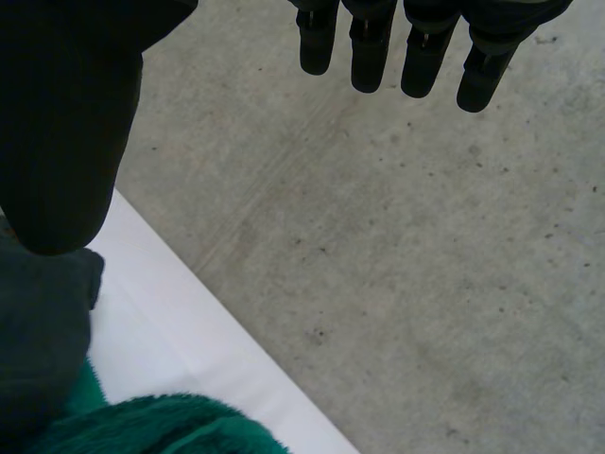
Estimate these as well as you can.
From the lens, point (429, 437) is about 0.472m away.
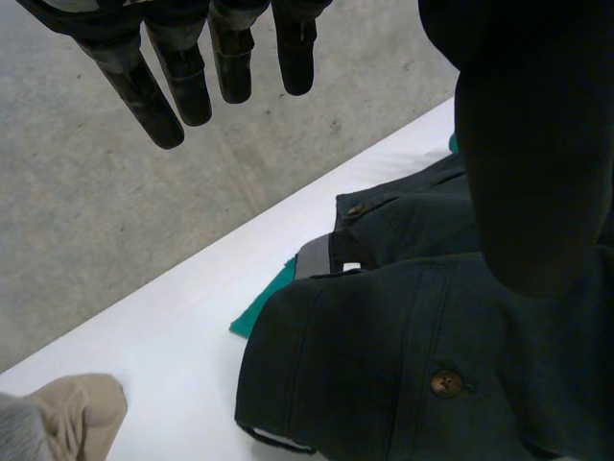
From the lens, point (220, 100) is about 0.620m away.
